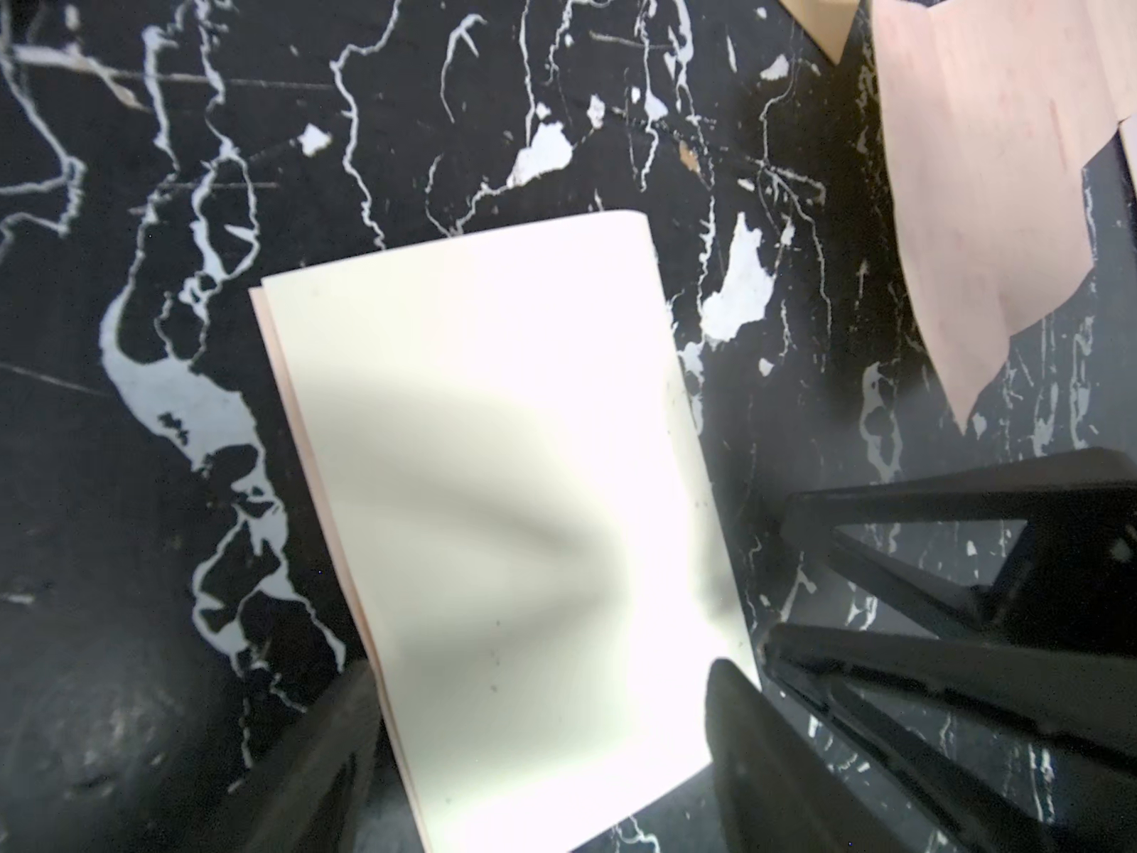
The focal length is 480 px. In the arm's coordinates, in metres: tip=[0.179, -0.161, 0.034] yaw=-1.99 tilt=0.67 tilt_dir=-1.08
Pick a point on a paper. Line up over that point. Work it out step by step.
Paper: pixel (484, 392)
Where the gripper would land: (501, 641)
Offset right in the image ≈ -0.004 m
Offset up in the image ≈ 0.056 m
Image right, in the arm's axes = (cos(yaw), sin(yaw)) = (cos(-1.99), sin(-1.99)) = (-0.407, -0.913)
Image up, in the arm's axes = (-sin(yaw), cos(yaw)) = (0.913, -0.407)
Move = offset right * image right + offset up * image up = -0.004 * (-0.407, -0.913) + 0.056 * (0.913, -0.407) = (0.053, -0.019) m
Target = tip + move = (0.179, -0.161) + (0.053, -0.019) = (0.232, -0.180) m
Distance to move = sqrt(0.053^2 + (-0.019)^2) = 0.056 m
Lined up already (within 0.02 m)? 0.056 >= 0.02, so no
